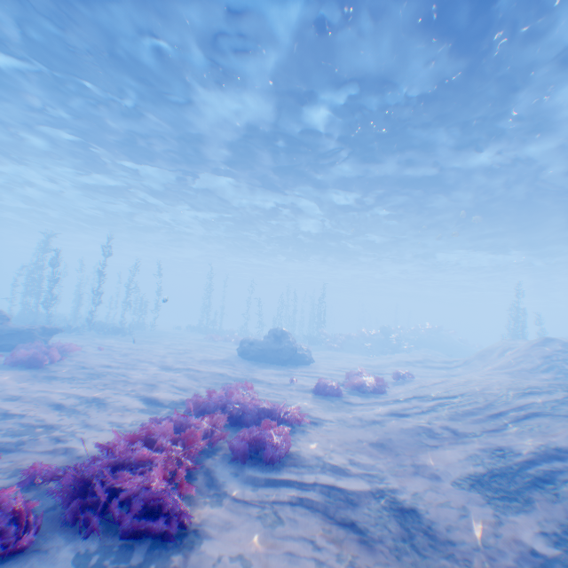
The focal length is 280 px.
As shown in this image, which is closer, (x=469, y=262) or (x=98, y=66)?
(x=98, y=66)

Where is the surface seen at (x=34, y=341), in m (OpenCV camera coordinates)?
(-12.09, 2.77, 13.74)

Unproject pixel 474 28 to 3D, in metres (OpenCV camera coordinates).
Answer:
(6.18, -8.29, 9.23)

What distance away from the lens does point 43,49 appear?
11797 millimetres

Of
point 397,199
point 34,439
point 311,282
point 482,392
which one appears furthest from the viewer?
point 311,282

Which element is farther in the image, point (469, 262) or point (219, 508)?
point (469, 262)

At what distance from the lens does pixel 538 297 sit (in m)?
56.7

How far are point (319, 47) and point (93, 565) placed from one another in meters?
14.2

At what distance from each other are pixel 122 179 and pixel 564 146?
28838mm

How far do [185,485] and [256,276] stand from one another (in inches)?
2632

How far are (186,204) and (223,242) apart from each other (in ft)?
43.7

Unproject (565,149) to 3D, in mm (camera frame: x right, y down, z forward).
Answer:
(14162, -6758, 14273)

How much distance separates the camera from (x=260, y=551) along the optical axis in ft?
10.9

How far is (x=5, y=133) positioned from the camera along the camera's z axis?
18.5 meters

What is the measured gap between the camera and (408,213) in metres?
23.9

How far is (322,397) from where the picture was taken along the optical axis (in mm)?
10703

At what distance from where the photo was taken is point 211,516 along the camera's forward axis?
3818 millimetres

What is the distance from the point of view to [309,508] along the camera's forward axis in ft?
13.8

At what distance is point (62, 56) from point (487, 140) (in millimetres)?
19889

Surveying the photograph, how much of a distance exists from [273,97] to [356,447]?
14.0 meters

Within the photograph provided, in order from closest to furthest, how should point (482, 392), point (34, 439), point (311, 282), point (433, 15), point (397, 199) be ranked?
1. point (34, 439)
2. point (482, 392)
3. point (433, 15)
4. point (397, 199)
5. point (311, 282)

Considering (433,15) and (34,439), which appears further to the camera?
(433,15)

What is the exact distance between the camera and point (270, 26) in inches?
388
